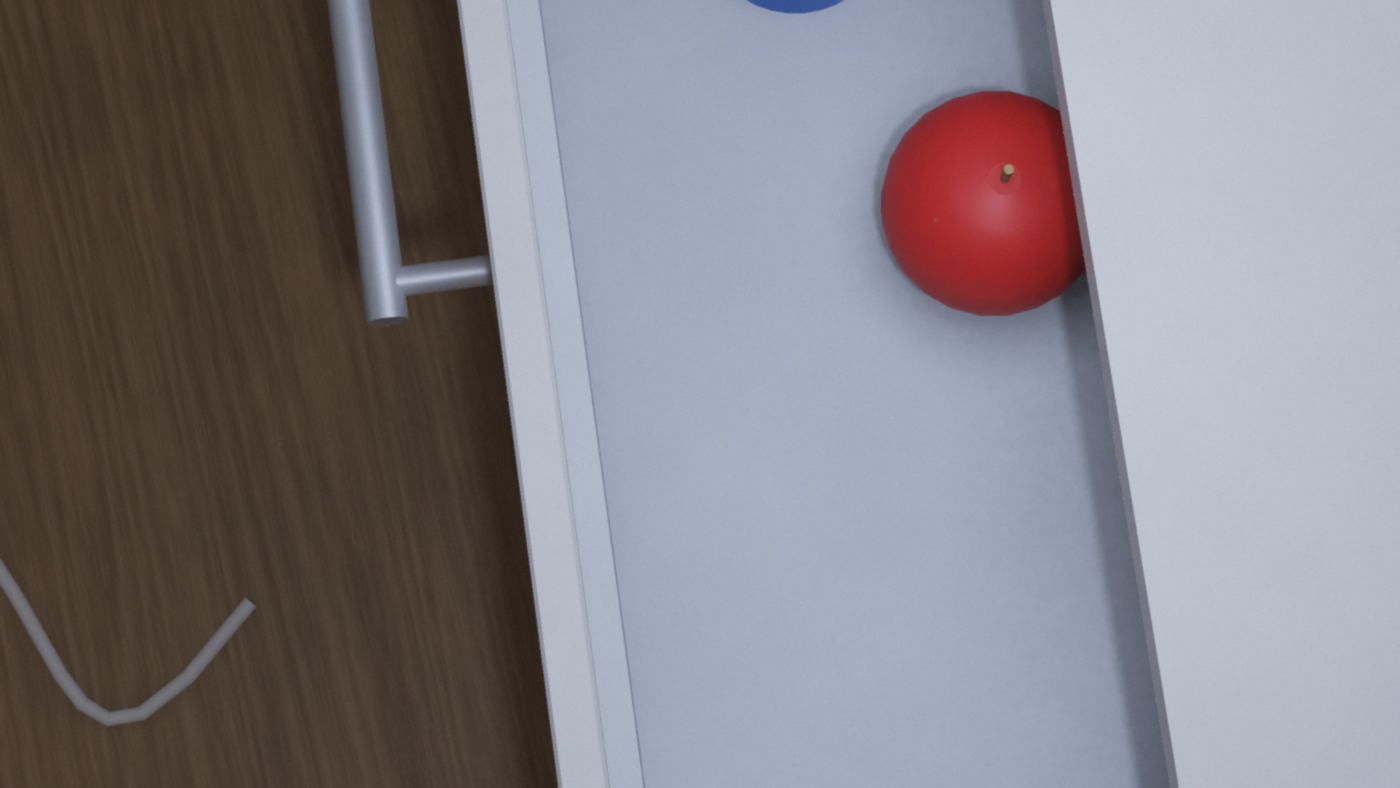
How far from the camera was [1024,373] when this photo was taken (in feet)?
2.687

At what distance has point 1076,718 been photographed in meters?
0.803

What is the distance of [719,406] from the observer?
32.16 inches

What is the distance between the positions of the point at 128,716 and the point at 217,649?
4.1 cm

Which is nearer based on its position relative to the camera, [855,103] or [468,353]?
[855,103]

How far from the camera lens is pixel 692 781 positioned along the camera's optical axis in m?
0.800

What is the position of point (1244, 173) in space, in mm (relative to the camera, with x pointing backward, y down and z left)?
(-727, -54, -132)

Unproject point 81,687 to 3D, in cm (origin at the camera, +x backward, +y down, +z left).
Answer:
(-112.2, 11.0, 23.2)

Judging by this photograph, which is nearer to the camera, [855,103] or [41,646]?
[855,103]

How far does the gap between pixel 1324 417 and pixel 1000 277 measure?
0.100 metres

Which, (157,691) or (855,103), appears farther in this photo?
(157,691)

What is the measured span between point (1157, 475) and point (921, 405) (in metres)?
0.115

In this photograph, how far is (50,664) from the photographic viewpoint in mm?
1118

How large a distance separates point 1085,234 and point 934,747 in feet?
0.508

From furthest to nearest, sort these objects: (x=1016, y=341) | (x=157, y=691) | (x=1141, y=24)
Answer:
(x=157, y=691) → (x=1016, y=341) → (x=1141, y=24)

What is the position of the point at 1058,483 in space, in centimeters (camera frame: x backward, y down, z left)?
(-81.4, 2.4, -9.7)

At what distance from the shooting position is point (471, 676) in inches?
44.22

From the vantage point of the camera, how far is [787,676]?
2.640ft

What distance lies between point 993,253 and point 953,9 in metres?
0.095

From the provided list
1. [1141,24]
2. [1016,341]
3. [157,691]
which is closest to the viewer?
[1141,24]

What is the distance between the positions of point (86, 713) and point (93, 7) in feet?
0.899

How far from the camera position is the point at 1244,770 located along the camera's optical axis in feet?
2.307

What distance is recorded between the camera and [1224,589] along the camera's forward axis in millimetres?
710
